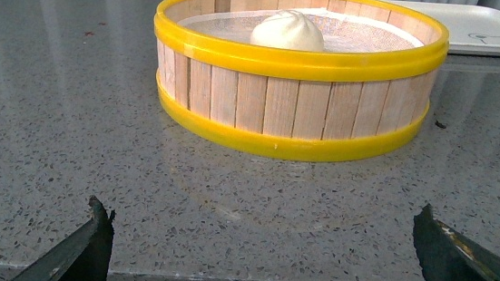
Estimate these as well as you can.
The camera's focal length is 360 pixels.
Query: how much do i slide the jaws over and up or down so they're lined up on the bun
(Unit: centimeters)
Result: Right: 3.6 centimeters, then up: 1.3 centimeters.
Query: pointing line of jaws within 2 centimeters of the steamer basket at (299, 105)
Write 1 for yes and 0 for no.
Result: 0
Query: If the end effector travels 8.9 centimeters straight along where it's pointed, does it stop short of the bun? Write 1 for yes and 0 for no.
Result: 1
Query: What's the approach-axis offset to the steamer basket from the fingertips (centimeters)?
Result: 11.4 centimeters.
